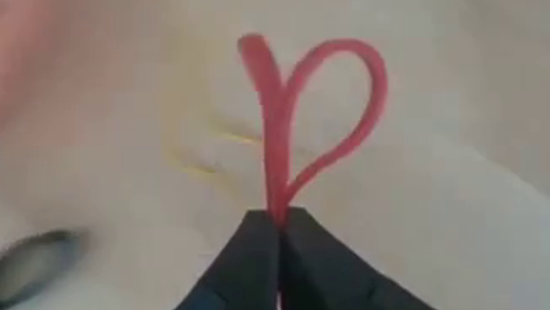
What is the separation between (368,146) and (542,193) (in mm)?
66

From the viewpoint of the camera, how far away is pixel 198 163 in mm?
236

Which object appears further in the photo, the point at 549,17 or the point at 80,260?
the point at 80,260

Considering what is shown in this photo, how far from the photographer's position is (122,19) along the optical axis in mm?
239

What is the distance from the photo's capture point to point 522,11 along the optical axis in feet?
0.711

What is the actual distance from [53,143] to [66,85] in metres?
0.028

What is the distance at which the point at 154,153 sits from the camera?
0.239m

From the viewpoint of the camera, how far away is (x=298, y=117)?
23.0 centimetres

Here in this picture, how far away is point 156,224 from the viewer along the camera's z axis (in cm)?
24.0

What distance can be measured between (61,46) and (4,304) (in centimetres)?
12.3

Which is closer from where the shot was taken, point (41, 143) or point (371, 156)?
point (371, 156)

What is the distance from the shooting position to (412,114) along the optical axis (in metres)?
0.223

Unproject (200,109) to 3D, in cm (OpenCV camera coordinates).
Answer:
(-3.3, -2.0, 23.6)

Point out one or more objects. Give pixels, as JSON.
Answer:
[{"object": "red rubber band", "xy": [308, 121]}]

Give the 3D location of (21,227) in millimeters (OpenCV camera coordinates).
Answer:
(-121, 35, 249)

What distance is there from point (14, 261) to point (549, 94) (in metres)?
0.233

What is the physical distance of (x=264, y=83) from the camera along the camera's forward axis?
0.759ft
